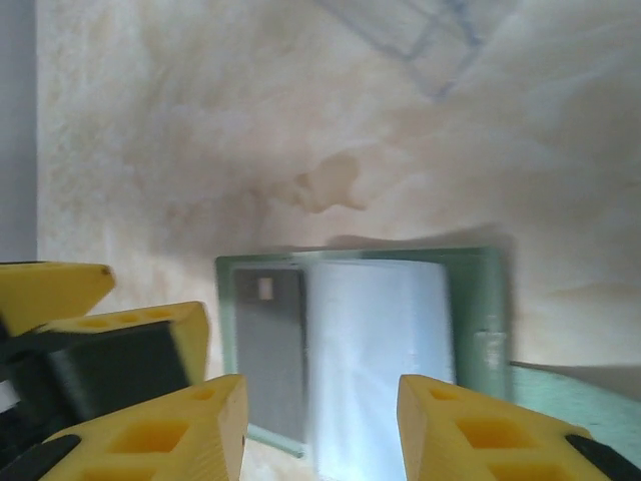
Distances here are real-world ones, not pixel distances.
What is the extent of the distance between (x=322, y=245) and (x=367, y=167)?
0.142 feet

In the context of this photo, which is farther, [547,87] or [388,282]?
[388,282]

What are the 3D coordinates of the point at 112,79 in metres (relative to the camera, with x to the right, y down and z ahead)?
(-0.188, -0.150, 0.353)

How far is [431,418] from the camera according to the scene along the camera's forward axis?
6.9 centimetres

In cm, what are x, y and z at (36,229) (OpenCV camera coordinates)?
(-41.6, -2.2, 57.1)

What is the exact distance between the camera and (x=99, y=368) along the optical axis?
11.9 centimetres

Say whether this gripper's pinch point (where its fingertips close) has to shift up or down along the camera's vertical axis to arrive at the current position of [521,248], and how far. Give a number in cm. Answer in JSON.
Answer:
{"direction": "up", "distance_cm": 3.4}

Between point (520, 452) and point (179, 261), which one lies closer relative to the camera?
point (520, 452)

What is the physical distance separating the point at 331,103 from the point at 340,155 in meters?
0.026

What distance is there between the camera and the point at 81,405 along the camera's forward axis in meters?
0.117

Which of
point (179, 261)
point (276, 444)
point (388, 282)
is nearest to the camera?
point (388, 282)

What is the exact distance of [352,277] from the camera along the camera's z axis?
0.171 metres

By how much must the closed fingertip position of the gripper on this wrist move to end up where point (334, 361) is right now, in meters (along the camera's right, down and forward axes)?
(0.005, 0.018, 0.087)

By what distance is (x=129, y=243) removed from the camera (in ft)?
1.098

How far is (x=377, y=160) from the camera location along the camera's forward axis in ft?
0.557

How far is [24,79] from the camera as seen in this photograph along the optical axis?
21.60 inches

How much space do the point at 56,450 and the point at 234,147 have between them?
7.74 inches

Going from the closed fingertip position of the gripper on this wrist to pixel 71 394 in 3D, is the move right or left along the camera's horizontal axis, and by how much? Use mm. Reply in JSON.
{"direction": "left", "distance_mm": 75}

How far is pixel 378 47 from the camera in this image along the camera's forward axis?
0.550 feet

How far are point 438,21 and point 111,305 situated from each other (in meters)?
0.351

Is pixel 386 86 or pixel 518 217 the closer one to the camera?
pixel 518 217

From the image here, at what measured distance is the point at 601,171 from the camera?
11.7cm

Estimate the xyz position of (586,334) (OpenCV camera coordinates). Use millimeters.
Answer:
(82, 28, 120)

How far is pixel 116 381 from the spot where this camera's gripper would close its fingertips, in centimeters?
7.2

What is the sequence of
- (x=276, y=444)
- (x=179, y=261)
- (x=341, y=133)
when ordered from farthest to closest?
(x=179, y=261)
(x=276, y=444)
(x=341, y=133)

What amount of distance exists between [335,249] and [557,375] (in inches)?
3.95

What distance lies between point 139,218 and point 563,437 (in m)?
0.325
